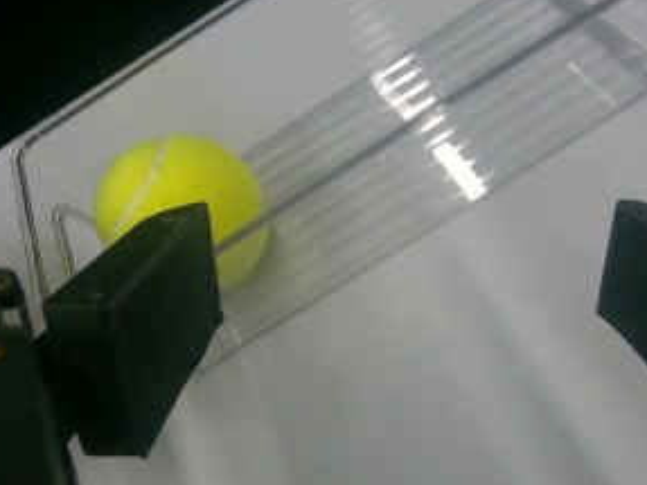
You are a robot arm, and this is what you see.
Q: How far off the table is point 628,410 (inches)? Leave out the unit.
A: 0
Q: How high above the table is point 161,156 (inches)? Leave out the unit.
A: 3
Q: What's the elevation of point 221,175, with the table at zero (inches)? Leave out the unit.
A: 2
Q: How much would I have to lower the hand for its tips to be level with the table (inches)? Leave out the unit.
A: 4
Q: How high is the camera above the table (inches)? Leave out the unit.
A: 8
